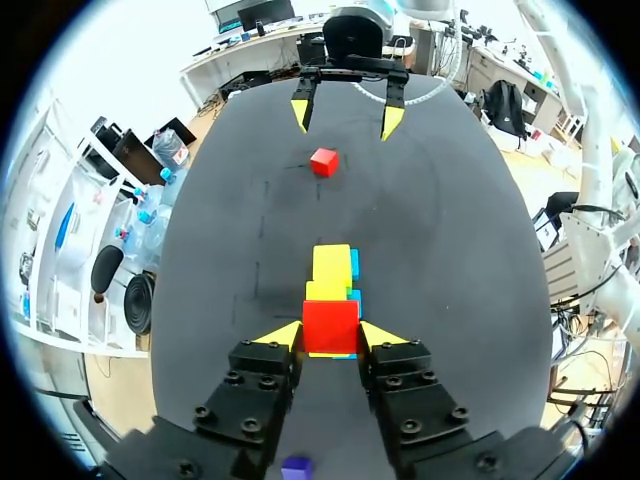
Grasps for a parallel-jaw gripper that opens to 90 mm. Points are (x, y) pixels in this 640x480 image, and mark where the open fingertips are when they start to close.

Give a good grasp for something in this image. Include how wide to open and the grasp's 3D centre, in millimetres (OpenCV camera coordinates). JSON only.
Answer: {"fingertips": [[321, 183], [342, 155]], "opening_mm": 66, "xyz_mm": [4, -117, 311]}

